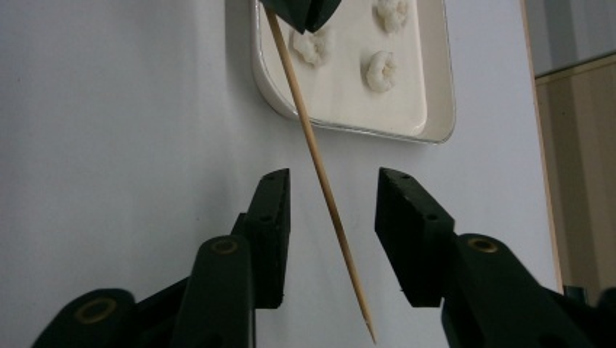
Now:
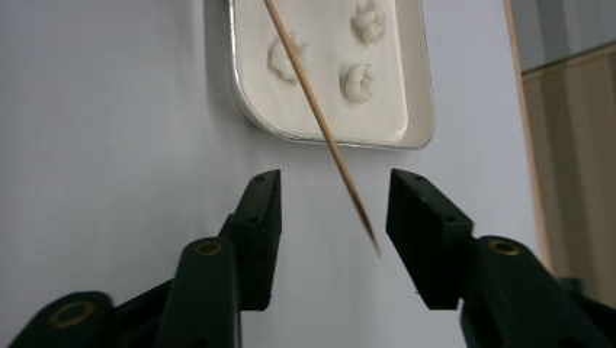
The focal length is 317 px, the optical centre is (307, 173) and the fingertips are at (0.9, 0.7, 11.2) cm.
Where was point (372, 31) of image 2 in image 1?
[395, 18]
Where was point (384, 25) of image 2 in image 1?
[406, 13]
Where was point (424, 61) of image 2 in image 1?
[446, 53]
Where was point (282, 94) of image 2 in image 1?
[303, 78]
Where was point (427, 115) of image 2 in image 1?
[448, 109]
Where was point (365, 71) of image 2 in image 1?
[387, 59]
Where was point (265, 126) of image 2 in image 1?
[287, 109]
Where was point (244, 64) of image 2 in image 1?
[266, 42]
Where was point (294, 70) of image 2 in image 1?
[316, 53]
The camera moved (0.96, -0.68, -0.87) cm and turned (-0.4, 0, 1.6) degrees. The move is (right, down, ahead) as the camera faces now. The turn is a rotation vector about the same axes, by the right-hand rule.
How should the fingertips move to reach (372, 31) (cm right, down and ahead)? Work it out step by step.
Same point in image 1: (395, 18)
Lens distortion: small
With the camera's turn undone = (395, 18) rotated by (0.4, 0, -1.6) degrees = (391, 13)
Parallax in x = 391 - 372 = 19 px
Pixels from centre = 391 - 307 = 84 px
Depth = (focal length * move right - pixels from centre * move ahead) / parallax = (317 * 0.96 - 84 * (-0.87)) / 19 = (304.32 - (-73.08)) / 19 = 377.4 / 19 = 19.9 cm
Right of the camera = (x - centre x) * depth / focal length = (372 - 307) * 19.9 / 317 = 4.1 cm
Down from the camera = (y - centre y) * depth / focal length = (31 - 173) * 19.9 / 317 = -8.9 cm
From the fingertips = (right, down, depth) - fingertips = (4.1, -8.9, 19.9) - (0.9, 0.7, 11.2) = (3.2, -9.6, 8.7) cm
If I closed now, would that point be between the fingertips? no
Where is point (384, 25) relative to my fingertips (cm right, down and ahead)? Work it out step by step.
Same point in image 1: (406, 13)
Lens distortion: small
With the camera's turn undone = (406, 13) rotated by (0.4, 0, -1.6) degrees = (402, 7)
Parallax in x = 402 - 384 = 18 px
Pixels from centre = 402 - 307 = 95 px
Depth = (focal length * move right - pixels from centre * move ahead) / parallax = (317 * 0.96 - 95 * (-0.87)) / 18 = (304.32 - (-82.65)) / 18 = 386.97 / 18 = 21.5 cm
Right of the camera ≈ 5.3 cm
Down from the camera ≈ -10.2 cm
From the fingertips = (right, down, depth) - fingertips = (5.3, -10.2, 21.5) - (0.9, 0.7, 11.2) = (4.4, -10.9, 10.3) cm
If I closed now, would that point be between the fingertips? no
